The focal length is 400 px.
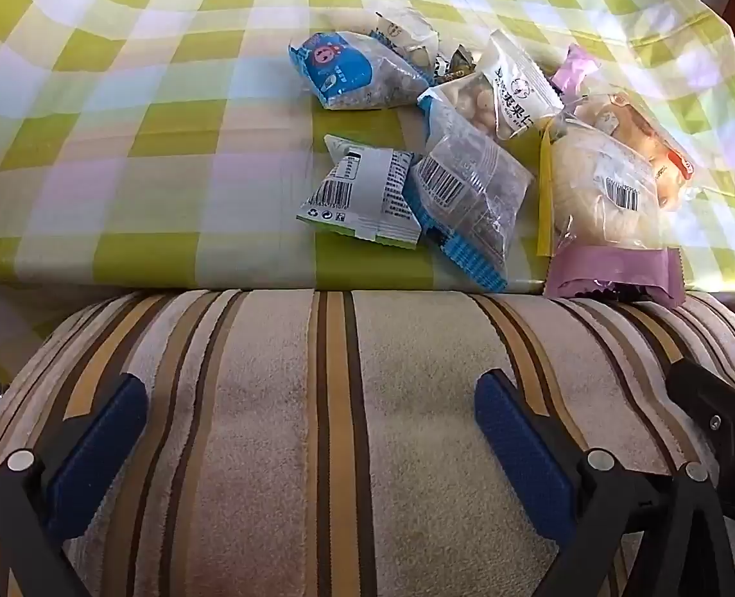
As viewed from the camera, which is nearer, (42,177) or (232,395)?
(232,395)

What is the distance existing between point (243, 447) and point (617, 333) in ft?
0.49

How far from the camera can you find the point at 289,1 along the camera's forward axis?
0.31m

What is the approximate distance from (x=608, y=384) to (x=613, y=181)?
0.12 m

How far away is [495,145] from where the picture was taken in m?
0.18

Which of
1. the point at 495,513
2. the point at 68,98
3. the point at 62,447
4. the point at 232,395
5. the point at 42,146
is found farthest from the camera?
the point at 68,98

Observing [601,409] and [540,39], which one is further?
[540,39]

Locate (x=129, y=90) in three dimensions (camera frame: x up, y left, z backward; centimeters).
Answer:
(15.1, 16.9, -22.0)

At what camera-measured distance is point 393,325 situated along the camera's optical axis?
13.9 centimetres

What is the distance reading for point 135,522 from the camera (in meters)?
0.07

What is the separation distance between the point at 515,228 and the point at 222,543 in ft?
0.67

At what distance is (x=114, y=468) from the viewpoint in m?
0.08

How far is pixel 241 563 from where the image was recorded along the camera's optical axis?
0.241 ft

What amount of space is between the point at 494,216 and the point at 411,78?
11.3cm

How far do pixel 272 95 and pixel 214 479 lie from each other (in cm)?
23.3

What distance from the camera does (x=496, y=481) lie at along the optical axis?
9.6cm

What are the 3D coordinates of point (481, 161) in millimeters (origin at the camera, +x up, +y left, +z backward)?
(62, -55, -171)

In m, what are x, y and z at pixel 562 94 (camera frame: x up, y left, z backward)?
(0.177, -0.185, -0.294)

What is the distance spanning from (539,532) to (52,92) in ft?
1.23

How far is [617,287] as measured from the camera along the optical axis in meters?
0.18

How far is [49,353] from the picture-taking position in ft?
0.41

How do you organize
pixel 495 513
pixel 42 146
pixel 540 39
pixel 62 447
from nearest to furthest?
pixel 62 447 < pixel 495 513 < pixel 42 146 < pixel 540 39

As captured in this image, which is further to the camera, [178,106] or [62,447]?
[178,106]
